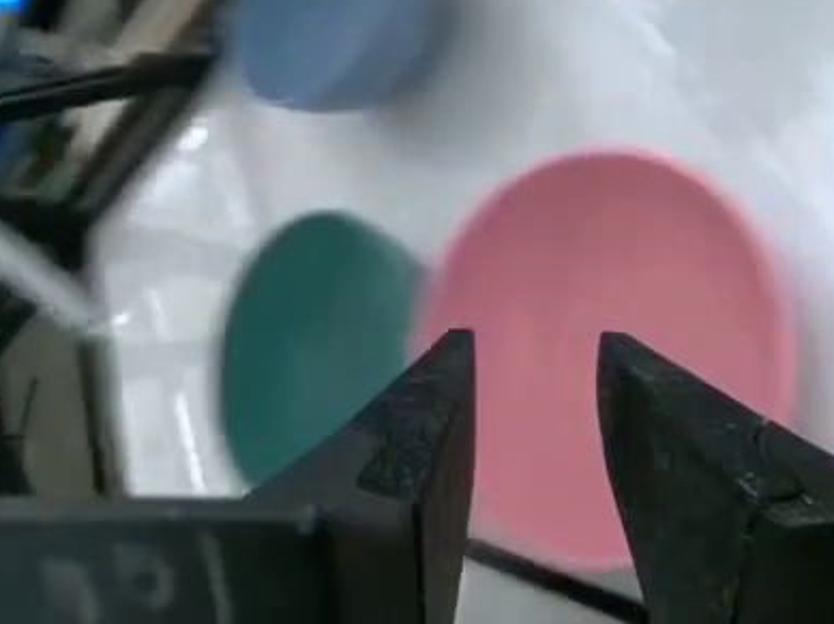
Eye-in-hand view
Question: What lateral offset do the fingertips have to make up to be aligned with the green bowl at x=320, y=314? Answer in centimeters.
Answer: left: 9.8

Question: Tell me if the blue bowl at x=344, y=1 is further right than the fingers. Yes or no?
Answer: No

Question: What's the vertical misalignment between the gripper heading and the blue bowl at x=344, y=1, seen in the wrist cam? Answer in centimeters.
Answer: up: 4.5

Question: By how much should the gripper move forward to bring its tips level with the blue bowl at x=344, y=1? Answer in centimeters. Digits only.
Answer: 39.2

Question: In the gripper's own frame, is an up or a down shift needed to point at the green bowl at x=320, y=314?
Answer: down

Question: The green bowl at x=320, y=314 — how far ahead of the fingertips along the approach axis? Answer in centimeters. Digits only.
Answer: 26.6

